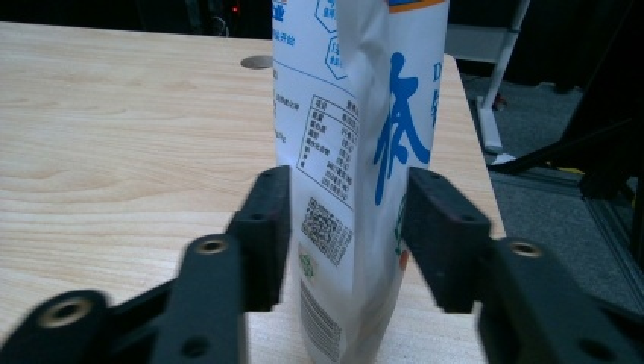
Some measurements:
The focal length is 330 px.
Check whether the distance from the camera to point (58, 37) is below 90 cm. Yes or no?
yes
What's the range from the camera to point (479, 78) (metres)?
Close to 1.710 m.
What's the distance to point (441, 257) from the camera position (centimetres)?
Looks like 7.5 cm.
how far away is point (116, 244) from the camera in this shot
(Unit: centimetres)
Maybe 20.0 cm.
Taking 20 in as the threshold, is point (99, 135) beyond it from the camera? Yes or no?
no
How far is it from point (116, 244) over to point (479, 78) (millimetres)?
1873 mm
